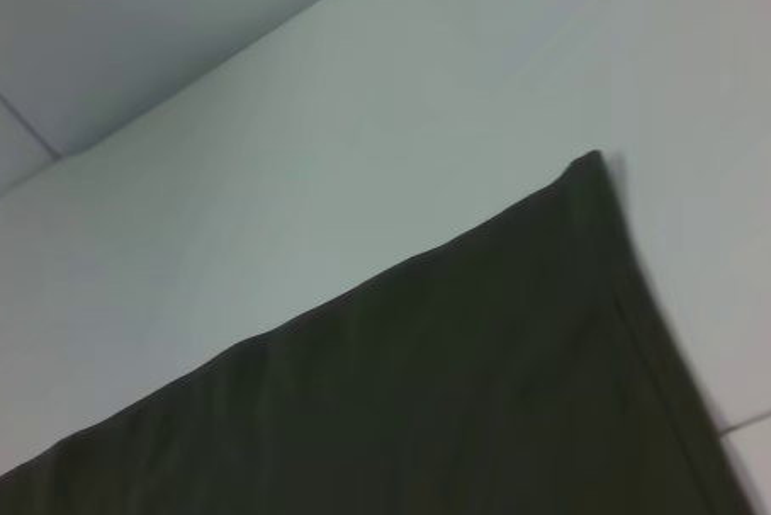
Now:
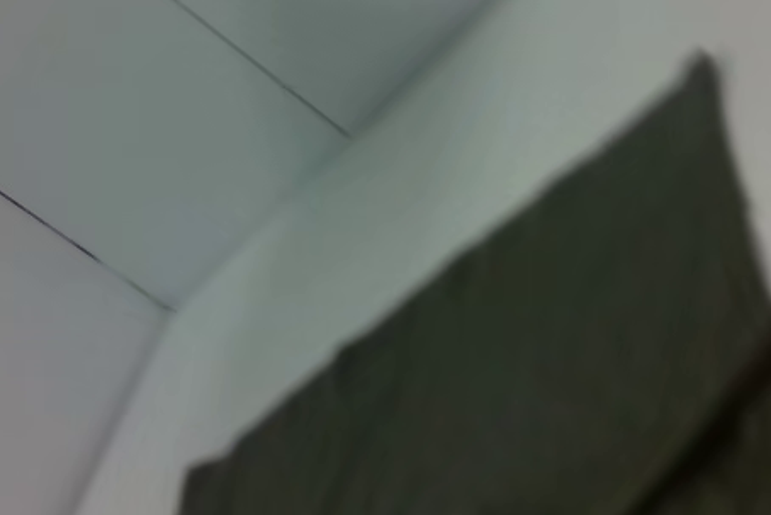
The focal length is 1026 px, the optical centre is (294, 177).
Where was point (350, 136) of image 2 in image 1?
[61, 160]
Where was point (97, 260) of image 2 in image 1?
out of view
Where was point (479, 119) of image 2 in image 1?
[236, 181]
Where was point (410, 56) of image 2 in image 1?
[151, 80]
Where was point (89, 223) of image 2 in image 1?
out of view
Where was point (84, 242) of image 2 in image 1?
out of view
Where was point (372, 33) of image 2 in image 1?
[111, 43]
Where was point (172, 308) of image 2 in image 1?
out of view
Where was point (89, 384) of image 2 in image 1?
out of view
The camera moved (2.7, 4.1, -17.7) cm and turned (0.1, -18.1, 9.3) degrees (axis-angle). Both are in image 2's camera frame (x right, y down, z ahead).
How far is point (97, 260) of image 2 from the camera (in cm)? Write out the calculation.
Match in image 1: out of view, so can't triangulate
Depth: about 129.4 cm
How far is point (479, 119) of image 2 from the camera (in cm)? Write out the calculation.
Match in image 1: (236, 181)
Lens distortion: small
Without the rotation = (236, 181) rotated by (-0.1, 18.1, -9.3) degrees = (566, 166)
Parallax in x = 566 - 479 = 87 px
Pixels from centre = 566 - 294 = 272 px
Depth = (focal length * move right - pixels from centre * move ahead) / parallax = (1026 * 2.7 - 272 * (-17.7)) / 87 = (2770.2 - (-4814.4)) / 87 = 7584.6 / 87 = 87.2 cm
